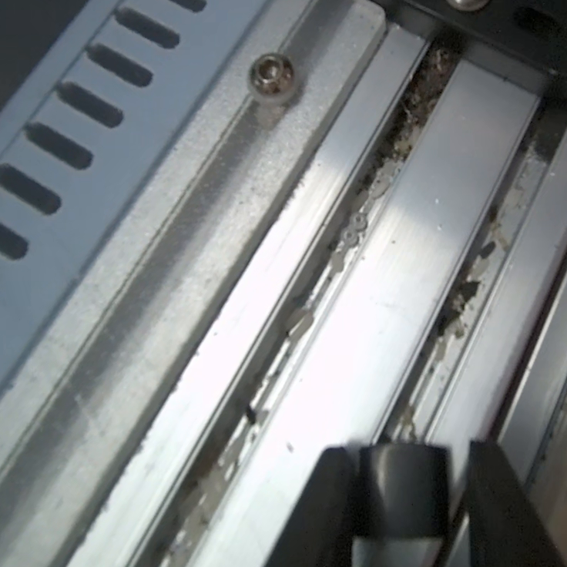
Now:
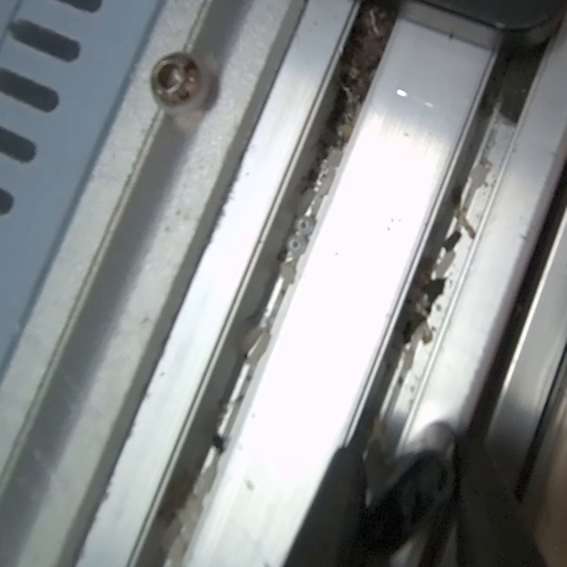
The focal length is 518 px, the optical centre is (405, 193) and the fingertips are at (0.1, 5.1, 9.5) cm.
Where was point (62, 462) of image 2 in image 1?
[103, 408]
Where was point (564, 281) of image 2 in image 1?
out of view
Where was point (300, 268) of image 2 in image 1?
[349, 259]
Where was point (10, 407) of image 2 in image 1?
[57, 349]
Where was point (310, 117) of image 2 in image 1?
[377, 129]
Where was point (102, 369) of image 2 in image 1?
[159, 322]
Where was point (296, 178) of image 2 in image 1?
[356, 180]
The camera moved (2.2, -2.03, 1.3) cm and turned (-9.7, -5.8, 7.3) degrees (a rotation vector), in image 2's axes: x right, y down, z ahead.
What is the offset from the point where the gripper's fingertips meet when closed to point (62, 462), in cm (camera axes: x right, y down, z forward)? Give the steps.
In image 1: (103, 408)
Lens distortion: small
Corrected for the turn = (103, 408) rotated by (9.7, 5.8, -7.3) degrees = (205, 333)
Parallax in x = 205 − 62 = 143 px
Pixels from centre = 205 − 405 = -200 px
Depth = (focal length × move right − pixels from centre × move ahead) / parallax = (518 × 2.2 − (-200) × 1.3) / 143 = (1139.6 − (-260)) / 143 = 1399.6 / 143 = 9.8 cm
Right of the camera ≈ -6.5 cm
Down from the camera ≈ 4.8 cm
Offset = (right, down, depth) − fingertips = (-6.5, 4.8, 9.8) − (0.1, 5.1, 9.5) = (-6.6, -0.3, 0.3) cm
Is that point where the fingertips would close? no
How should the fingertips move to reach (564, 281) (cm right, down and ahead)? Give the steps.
In image 1: out of view, so can't triangulate
Depth ≈ 9.7 cm
Right of the camera = (x − centre x) × depth / focal length = (564 − 405) × 9.7 / 518 = 3.0 cm
Down from the camera = (y − centre y) × depth / focal length = (281 − 193) × 9.7 / 518 = 1.6 cm
Offset = (right, down, depth) − fingertips = (3.0, 1.6, 9.7) − (0.1, 5.1, 9.5) = (2.9, -3.5, 0.2) cm
Is that point where the fingertips would close? no
